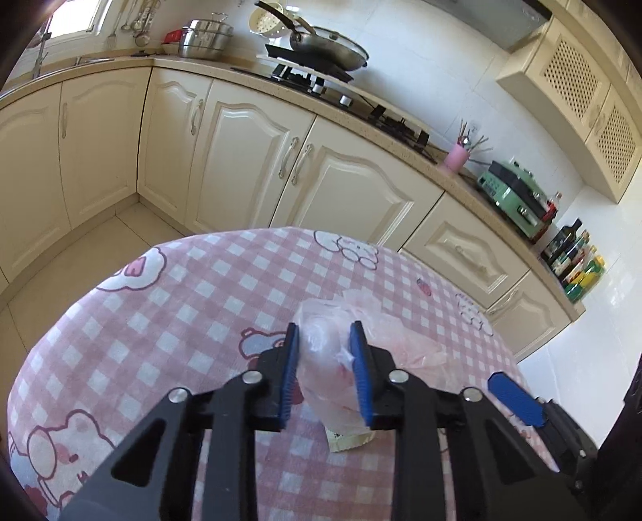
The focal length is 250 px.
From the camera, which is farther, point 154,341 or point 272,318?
point 272,318

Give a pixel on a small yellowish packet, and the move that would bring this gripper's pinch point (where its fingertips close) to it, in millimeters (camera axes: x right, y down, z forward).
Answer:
(347, 441), offset (15, 71, -8)

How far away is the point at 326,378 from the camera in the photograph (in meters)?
0.109

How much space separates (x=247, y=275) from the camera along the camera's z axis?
0.601 ft

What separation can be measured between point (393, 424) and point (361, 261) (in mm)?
201

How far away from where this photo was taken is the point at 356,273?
0.240 meters

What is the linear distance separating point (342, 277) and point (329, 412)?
13.3 cm

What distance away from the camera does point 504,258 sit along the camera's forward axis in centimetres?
61.5

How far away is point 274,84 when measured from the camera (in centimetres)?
54.9

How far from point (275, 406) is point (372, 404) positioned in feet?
0.102

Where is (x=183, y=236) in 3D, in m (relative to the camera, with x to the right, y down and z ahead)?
(-0.672, -0.152, 1.050)

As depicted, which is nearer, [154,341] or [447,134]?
[154,341]

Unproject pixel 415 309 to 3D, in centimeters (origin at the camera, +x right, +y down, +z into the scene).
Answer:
(9.5, 4.4, 24.1)

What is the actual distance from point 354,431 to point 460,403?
75 millimetres

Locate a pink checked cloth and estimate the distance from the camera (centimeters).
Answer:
[180, 297], 14.4 centimeters

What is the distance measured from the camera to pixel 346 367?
0.107 m

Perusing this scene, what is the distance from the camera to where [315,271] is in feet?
0.714

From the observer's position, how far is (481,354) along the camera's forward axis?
24.1 cm

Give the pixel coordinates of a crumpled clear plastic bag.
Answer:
(325, 352)
